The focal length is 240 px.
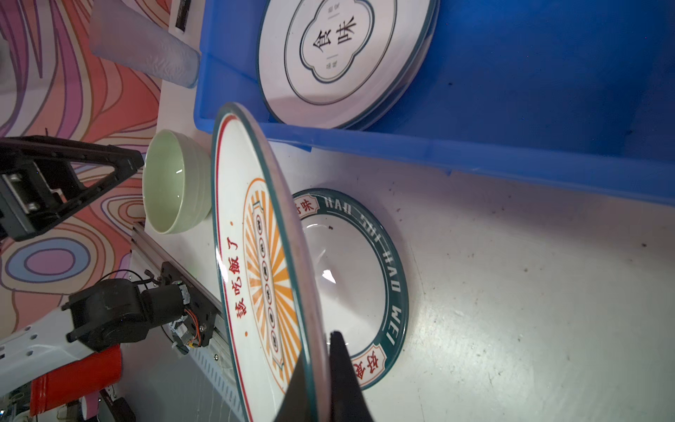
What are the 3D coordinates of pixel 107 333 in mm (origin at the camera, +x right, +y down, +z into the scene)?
(-305, 163, 332)

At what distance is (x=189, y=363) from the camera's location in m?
0.442

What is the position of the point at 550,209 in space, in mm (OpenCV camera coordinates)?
(161, 0, 167)

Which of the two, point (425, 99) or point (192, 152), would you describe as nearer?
point (425, 99)

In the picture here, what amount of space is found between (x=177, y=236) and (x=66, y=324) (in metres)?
0.202

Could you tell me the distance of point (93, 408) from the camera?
0.635m

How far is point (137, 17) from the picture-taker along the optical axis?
36.6 centimetres

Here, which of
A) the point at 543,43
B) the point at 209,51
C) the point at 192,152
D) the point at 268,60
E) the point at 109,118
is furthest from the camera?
the point at 109,118

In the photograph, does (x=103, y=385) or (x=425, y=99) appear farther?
(x=103, y=385)

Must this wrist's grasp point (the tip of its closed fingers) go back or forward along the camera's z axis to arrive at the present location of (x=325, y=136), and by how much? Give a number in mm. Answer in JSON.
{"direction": "forward", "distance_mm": 66}

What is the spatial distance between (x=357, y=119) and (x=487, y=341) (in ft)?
0.659

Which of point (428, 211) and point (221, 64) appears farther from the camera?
point (221, 64)

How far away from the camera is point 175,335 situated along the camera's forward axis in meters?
0.472

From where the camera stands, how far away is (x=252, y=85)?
0.957ft

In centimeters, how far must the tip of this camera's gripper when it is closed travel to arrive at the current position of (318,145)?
11.7

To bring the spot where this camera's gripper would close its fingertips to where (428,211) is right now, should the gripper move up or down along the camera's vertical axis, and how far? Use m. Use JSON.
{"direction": "up", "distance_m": 0.049}

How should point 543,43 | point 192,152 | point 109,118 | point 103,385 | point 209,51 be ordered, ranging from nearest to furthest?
point 543,43, point 209,51, point 192,152, point 109,118, point 103,385

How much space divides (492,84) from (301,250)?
208 millimetres

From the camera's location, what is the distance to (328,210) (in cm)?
26.2

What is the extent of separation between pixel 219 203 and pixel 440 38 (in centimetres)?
23.4

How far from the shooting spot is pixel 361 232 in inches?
9.46

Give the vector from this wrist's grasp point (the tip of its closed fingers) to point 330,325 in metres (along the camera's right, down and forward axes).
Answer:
(0.008, 0.073, 0.175)

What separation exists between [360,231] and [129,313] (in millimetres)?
361

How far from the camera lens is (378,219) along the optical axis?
0.790ft

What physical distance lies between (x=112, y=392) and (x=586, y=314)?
99.4 centimetres

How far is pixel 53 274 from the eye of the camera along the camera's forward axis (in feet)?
1.746

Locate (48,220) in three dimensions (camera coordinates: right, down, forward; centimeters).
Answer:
(-21.4, 0.8, 18.3)
